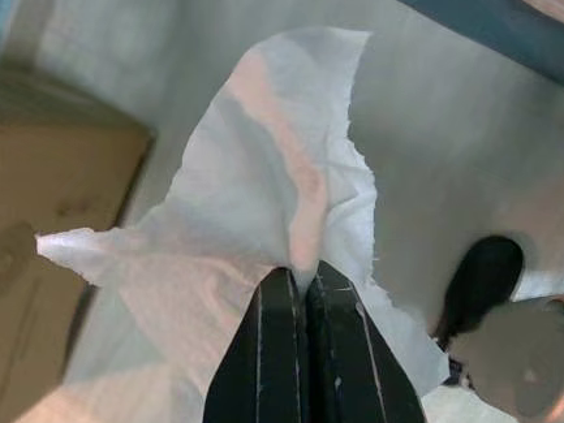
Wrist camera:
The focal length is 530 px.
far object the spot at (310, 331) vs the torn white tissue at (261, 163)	the torn white tissue at (261, 163)
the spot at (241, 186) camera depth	12.4 cm
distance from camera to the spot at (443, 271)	61.9 cm
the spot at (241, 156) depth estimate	12.6 cm
